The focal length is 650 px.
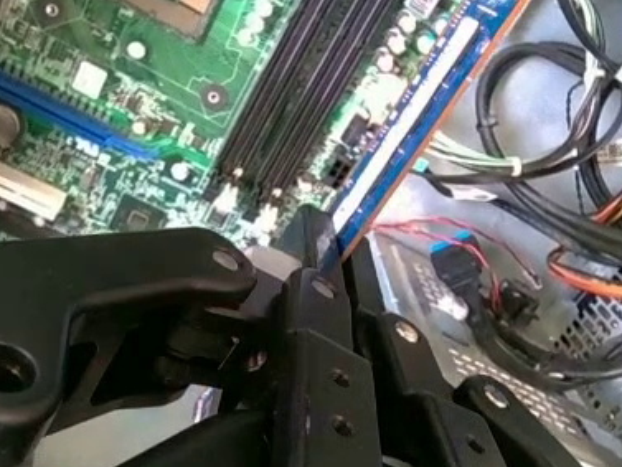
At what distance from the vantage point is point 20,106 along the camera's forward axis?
0.960 ft

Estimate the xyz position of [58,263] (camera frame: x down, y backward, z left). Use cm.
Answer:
(0.4, -8.7, 3.4)

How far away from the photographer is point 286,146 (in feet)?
0.996

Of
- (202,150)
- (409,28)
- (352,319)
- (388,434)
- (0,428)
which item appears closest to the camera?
(0,428)

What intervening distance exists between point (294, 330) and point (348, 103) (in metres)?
0.214

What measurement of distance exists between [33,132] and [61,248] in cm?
23.3

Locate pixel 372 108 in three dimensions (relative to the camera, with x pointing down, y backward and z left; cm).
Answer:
(-5.6, -29.8, -2.7)

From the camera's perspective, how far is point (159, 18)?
281 mm

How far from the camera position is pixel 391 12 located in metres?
0.283

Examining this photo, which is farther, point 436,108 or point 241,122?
point 241,122

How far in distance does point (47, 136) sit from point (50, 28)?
48 millimetres

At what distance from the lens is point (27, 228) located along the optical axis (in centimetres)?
31.5

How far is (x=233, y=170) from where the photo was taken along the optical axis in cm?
30.6

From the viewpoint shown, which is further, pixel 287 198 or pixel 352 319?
pixel 287 198

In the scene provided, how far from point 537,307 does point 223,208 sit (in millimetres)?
164

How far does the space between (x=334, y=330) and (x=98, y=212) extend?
234 millimetres

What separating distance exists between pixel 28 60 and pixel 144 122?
2.17 inches

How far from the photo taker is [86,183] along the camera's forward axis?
30.8 cm

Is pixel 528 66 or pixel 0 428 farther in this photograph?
pixel 528 66

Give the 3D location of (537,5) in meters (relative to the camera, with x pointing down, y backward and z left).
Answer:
(-0.102, -0.303, -0.102)

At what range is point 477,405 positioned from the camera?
0.109 metres

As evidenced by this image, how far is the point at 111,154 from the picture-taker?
305 millimetres

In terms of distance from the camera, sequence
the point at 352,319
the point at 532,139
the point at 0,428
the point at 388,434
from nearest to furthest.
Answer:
the point at 0,428
the point at 388,434
the point at 352,319
the point at 532,139
